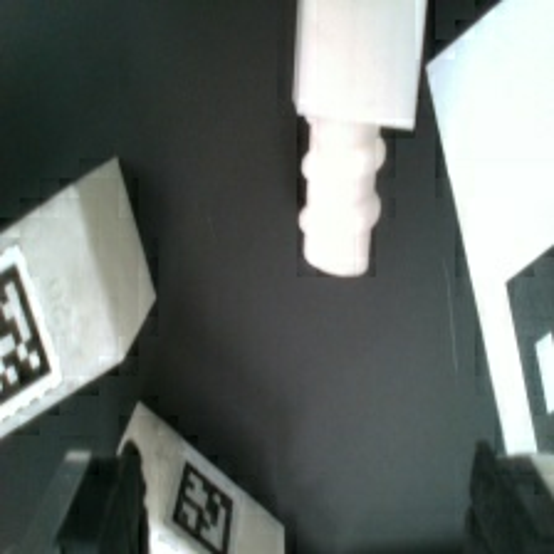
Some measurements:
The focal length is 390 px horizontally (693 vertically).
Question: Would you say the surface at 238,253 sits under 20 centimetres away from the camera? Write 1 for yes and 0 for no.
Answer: 1

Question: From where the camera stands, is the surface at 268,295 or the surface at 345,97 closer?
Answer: surface at 345,97

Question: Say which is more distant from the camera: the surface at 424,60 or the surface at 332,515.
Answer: surface at 332,515

